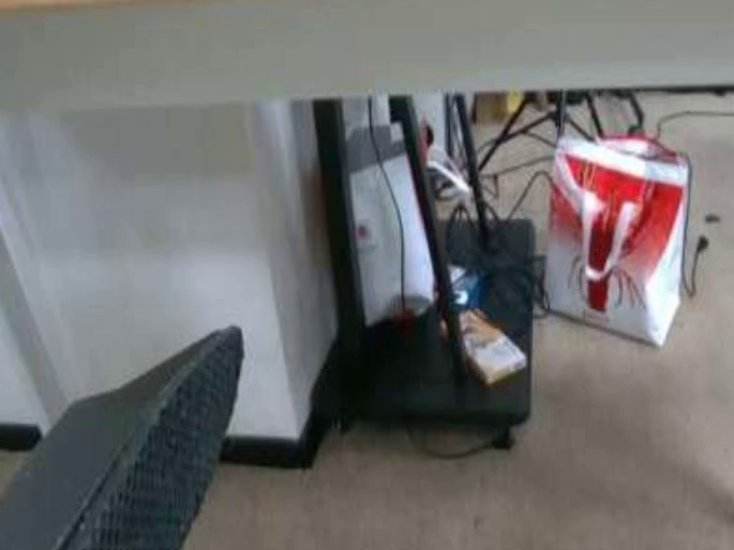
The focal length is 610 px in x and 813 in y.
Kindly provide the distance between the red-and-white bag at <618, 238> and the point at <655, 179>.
Approx. 11.4 cm
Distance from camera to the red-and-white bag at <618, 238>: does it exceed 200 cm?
No
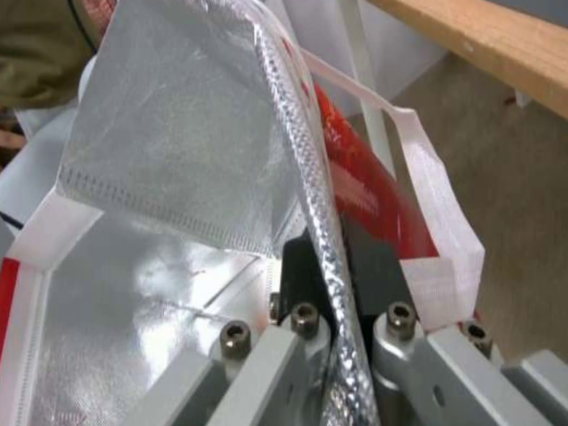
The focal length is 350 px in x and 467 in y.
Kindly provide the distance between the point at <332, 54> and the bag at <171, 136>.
Approx. 134.5 cm
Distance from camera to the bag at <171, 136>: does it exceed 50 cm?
No
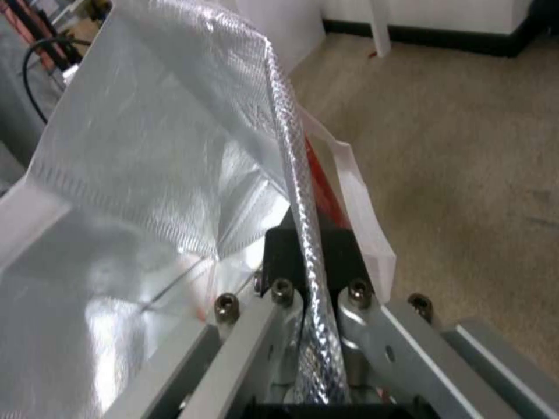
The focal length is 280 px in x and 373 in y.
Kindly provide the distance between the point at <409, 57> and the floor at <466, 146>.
Approx. 43.0 cm
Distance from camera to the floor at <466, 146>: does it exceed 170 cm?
No
